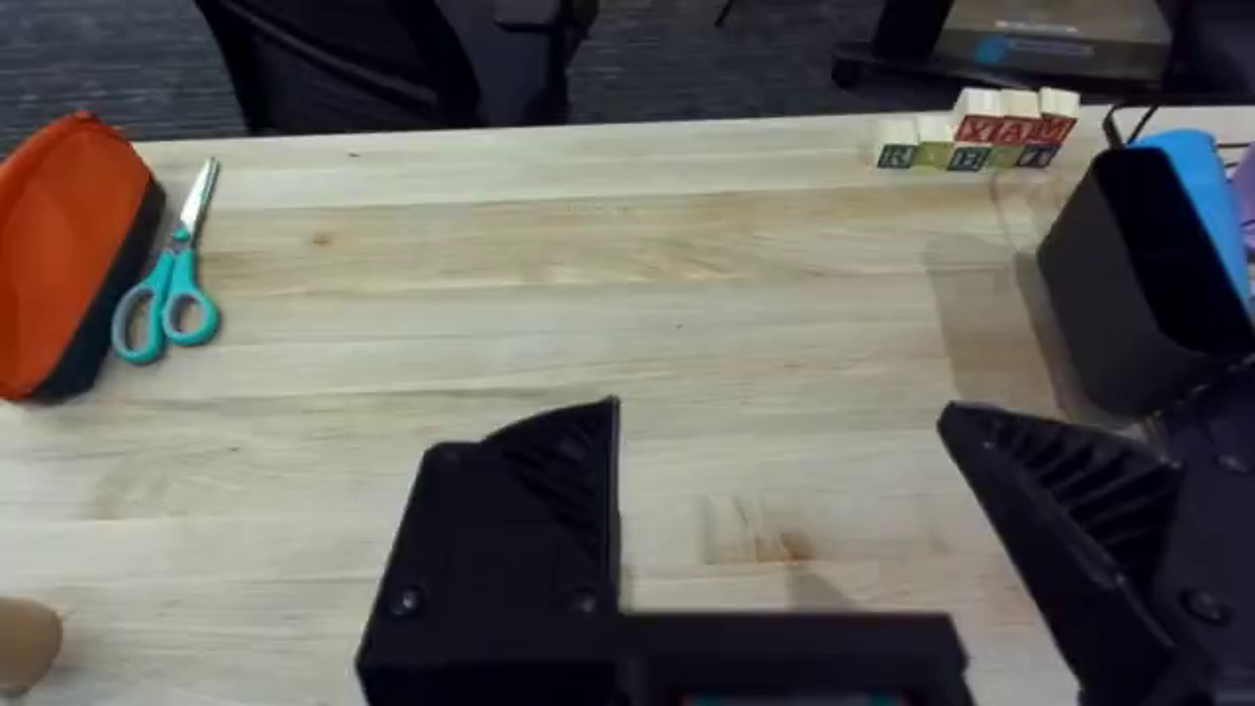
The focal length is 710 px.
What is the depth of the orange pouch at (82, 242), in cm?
58.0
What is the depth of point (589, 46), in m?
2.000
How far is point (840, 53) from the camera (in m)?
1.821
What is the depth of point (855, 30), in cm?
199.8
